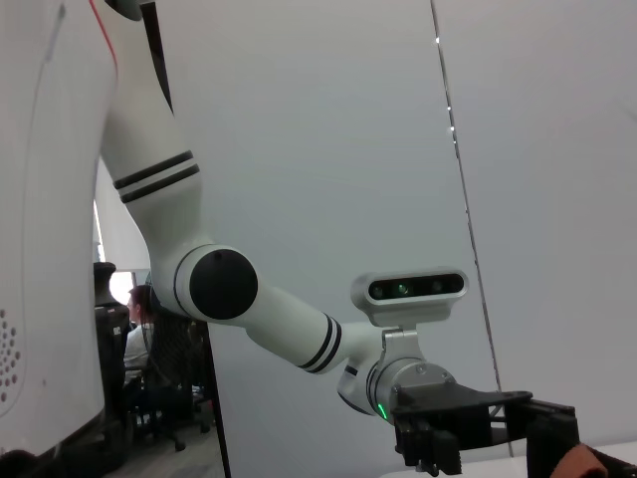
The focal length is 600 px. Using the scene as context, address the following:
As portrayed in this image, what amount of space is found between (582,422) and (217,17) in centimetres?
77.8

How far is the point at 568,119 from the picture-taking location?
854 millimetres

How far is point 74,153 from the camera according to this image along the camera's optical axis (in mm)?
326

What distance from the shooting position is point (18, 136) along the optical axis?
0.910 feet

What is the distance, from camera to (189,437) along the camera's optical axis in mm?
3367

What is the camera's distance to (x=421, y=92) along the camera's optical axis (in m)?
0.871

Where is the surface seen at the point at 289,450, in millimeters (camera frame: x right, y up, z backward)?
(-52, -306, -881)

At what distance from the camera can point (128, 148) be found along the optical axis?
48.9 cm

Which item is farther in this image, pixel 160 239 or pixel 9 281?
pixel 160 239

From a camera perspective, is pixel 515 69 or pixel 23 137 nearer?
pixel 23 137

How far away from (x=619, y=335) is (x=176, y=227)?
64.3 cm

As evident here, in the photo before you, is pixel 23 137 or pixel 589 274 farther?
pixel 589 274

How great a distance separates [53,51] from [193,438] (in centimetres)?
330.0

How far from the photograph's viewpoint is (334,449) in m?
0.876

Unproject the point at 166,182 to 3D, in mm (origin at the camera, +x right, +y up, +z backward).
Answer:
(-132, 48, -502)

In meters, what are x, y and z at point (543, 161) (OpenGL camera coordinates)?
(0.308, 0.111, -0.856)

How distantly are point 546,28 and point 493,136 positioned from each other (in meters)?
0.169

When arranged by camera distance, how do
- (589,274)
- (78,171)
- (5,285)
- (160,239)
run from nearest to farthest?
1. (5,285)
2. (78,171)
3. (160,239)
4. (589,274)

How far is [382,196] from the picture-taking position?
871mm

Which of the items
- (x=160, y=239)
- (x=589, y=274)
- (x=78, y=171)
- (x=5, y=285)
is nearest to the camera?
(x=5, y=285)

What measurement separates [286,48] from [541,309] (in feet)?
1.718

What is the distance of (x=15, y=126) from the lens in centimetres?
27.5

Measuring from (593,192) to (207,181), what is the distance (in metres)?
0.549
